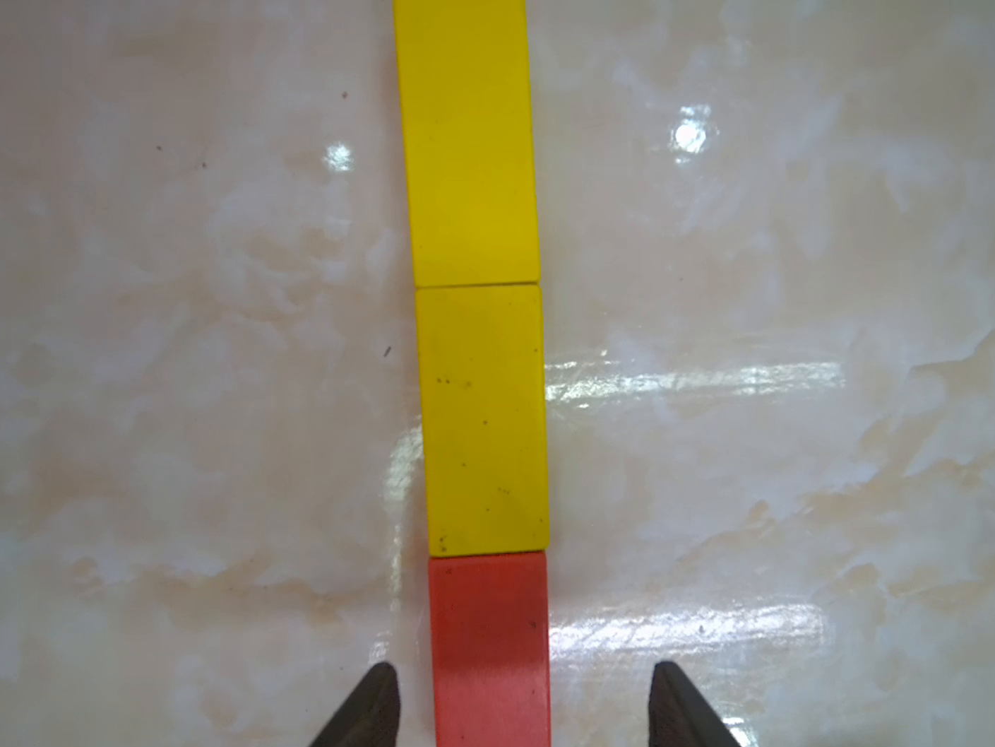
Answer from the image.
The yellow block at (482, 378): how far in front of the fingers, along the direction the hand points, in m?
0.042 meters
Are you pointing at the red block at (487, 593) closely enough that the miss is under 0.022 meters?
yes
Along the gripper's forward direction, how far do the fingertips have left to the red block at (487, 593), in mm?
23 millimeters
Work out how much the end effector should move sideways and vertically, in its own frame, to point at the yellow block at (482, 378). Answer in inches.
left by 0.4 inches and up by 1.8 inches
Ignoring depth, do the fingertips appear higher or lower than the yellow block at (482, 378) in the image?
lower
